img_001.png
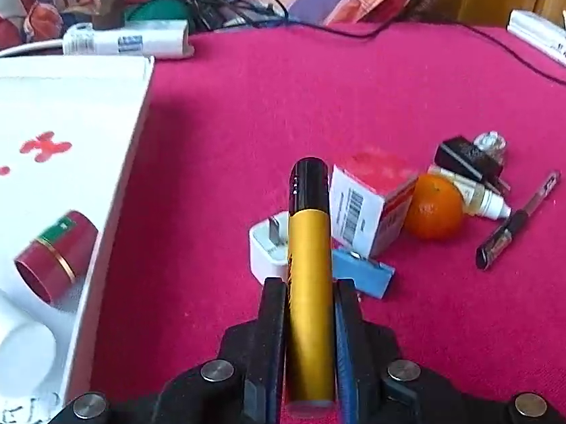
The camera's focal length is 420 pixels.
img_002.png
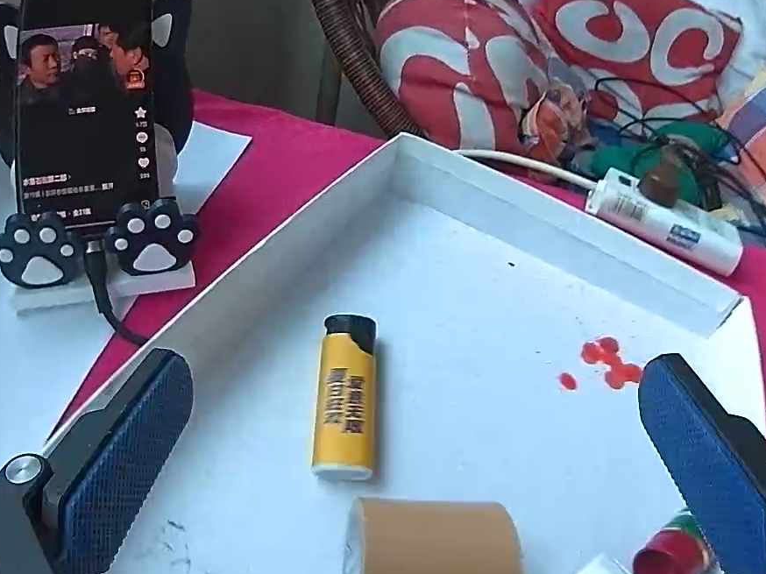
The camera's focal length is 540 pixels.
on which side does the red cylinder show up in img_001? left
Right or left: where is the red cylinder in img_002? right
